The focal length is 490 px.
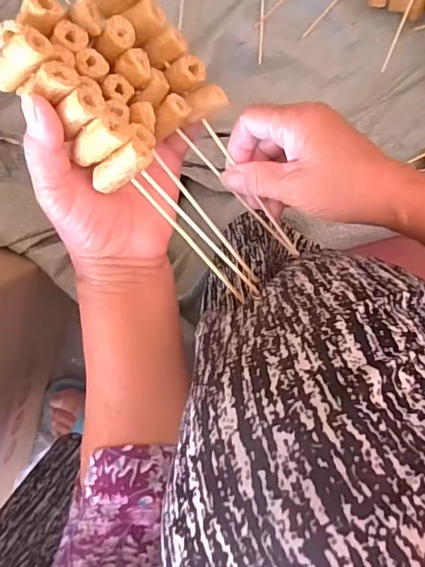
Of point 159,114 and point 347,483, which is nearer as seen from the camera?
point 347,483

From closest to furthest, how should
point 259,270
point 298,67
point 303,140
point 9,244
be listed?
point 303,140 < point 259,270 < point 9,244 < point 298,67

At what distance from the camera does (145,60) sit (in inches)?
11.59

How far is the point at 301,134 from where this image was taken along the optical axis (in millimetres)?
293

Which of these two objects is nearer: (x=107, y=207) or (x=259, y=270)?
(x=107, y=207)

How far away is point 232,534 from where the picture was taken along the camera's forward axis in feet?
0.46

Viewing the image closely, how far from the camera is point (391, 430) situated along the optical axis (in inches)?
5.66

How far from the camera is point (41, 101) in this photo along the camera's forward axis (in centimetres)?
25.9

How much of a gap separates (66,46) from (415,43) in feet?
1.35

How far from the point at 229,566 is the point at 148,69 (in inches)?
10.33

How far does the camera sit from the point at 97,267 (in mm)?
317

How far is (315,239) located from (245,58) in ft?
0.74

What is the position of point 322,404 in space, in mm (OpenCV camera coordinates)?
(33, 36, 149)

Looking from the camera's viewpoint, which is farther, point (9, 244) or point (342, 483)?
point (9, 244)

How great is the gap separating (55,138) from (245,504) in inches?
8.42

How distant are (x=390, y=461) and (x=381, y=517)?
0.049 ft

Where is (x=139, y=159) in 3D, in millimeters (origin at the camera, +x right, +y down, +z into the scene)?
(-40, -70, 275)

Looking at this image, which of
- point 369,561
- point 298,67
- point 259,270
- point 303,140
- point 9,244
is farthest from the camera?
point 298,67

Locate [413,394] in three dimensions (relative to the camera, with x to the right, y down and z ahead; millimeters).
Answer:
(65, 36, 157)

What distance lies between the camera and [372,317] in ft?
0.61

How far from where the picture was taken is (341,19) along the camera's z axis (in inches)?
20.30

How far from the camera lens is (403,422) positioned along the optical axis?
5.79 inches
